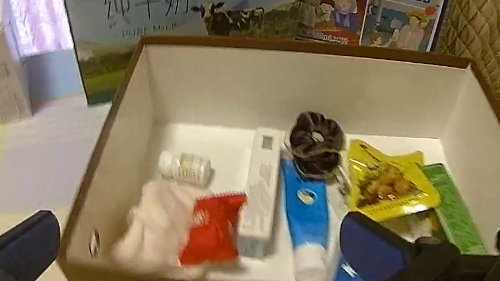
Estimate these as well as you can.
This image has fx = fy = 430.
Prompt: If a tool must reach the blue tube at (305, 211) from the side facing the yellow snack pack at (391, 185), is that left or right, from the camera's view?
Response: right

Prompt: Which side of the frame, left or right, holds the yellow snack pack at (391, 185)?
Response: right

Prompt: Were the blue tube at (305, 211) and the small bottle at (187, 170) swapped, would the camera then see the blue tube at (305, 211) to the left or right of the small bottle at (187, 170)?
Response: left

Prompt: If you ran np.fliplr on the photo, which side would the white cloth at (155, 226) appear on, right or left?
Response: right

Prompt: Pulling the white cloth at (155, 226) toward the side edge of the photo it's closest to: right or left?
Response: left

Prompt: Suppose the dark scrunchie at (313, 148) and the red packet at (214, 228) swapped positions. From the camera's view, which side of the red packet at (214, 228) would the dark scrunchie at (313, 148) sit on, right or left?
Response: left

